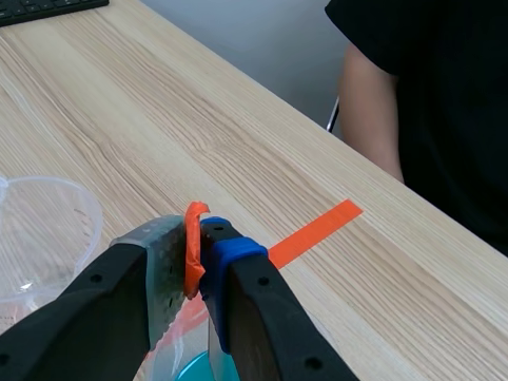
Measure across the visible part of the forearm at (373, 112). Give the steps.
Actual span ≈ 8.3 cm
Edges: (339, 115), (397, 111)
Span in pixels = √((397 - 339)² + (115 - 111)²) = 58 px
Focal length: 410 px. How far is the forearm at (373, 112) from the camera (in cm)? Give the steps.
Depth = focal length × actual span / span in pixels = 410 × 8.3 / 58 = 58.7 cm
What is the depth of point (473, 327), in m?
0.317
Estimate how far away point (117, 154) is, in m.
0.412
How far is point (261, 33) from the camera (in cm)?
78.9
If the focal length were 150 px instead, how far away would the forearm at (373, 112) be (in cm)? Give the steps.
Depth = focal length × actual span / span in pixels = 150 × 8.3 / 58 = 21.5 cm
